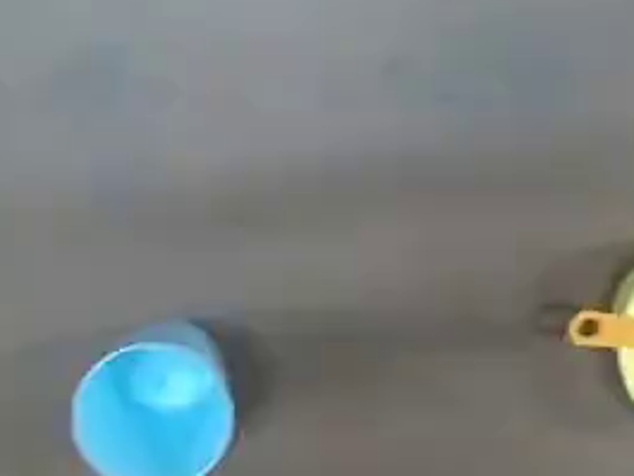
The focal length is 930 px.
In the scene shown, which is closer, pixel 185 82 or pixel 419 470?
pixel 185 82

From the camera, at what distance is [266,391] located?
533 millimetres

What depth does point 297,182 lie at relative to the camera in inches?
20.14

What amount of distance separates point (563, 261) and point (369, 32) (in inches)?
6.69

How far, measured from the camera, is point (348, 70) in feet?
1.649

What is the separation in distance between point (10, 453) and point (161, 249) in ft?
0.492

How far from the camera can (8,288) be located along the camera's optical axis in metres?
0.513

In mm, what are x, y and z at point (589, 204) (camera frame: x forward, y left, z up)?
(524, -154, 19)

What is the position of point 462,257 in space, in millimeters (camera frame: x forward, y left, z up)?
(525, -83, -11)

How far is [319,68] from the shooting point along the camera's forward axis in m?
0.501

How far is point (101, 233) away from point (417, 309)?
0.597ft

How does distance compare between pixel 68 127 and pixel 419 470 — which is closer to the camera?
pixel 68 127

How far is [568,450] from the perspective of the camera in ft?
1.807

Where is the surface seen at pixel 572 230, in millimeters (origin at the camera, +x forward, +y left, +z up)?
(526, -146, 4)

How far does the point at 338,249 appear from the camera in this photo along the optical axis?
520 millimetres

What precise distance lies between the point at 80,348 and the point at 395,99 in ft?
0.736

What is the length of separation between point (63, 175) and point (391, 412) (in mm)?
229

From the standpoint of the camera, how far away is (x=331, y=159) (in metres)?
0.510

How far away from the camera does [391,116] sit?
50.8 centimetres

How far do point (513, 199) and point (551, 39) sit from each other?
3.52 inches
